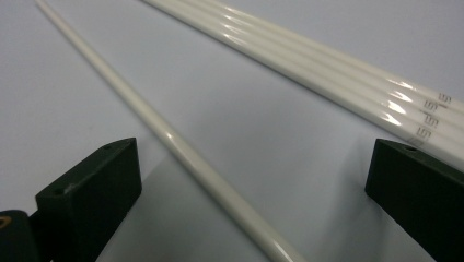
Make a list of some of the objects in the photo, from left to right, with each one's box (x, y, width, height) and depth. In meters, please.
- white chopstick: [36, 0, 269, 262]; 0.091 m
- white chopstick: [146, 0, 318, 170]; 0.104 m

